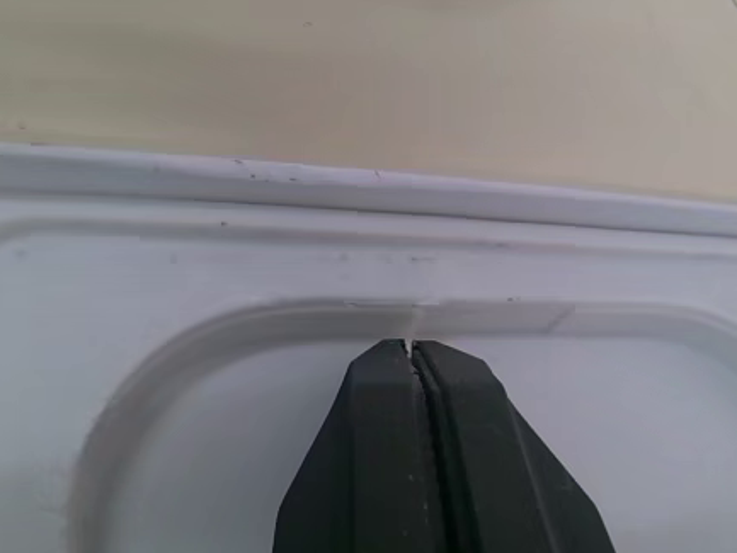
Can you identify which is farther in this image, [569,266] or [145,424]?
[569,266]

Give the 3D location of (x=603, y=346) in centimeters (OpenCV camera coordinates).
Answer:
(4.1, 1.2, 11.9)

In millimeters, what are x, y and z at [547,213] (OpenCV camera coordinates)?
(32, -11, 121)

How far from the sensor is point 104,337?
9.1 cm

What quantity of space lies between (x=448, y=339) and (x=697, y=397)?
0.049m

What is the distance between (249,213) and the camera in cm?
10.6

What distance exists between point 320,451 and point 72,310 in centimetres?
4.6

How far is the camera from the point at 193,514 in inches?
3.37

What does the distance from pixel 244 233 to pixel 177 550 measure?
0.047 m

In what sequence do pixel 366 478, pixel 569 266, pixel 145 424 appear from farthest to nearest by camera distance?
1. pixel 569 266
2. pixel 145 424
3. pixel 366 478

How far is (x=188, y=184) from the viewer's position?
0.103 m

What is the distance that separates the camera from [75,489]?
82mm

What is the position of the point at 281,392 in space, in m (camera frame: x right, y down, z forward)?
(-0.013, 0.017, 0.096)

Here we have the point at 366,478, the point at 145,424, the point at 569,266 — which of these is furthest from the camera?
the point at 569,266

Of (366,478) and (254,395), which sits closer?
(366,478)

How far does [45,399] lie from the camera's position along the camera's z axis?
0.281ft

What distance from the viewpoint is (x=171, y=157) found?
10.1 centimetres

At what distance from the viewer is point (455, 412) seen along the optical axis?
0.071 metres

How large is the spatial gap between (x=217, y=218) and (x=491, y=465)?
60 millimetres

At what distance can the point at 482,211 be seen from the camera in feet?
0.388

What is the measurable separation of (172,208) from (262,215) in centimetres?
1.4
